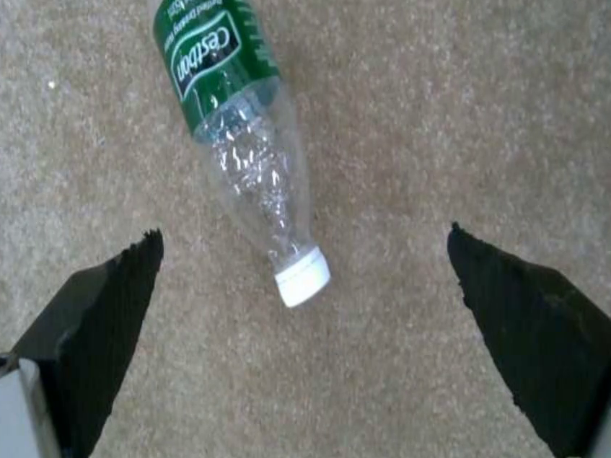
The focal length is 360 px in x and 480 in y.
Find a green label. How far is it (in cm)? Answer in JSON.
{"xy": [216, 54], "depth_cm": 19.7}
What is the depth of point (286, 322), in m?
0.254
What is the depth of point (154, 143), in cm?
26.3
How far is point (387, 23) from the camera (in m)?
0.243
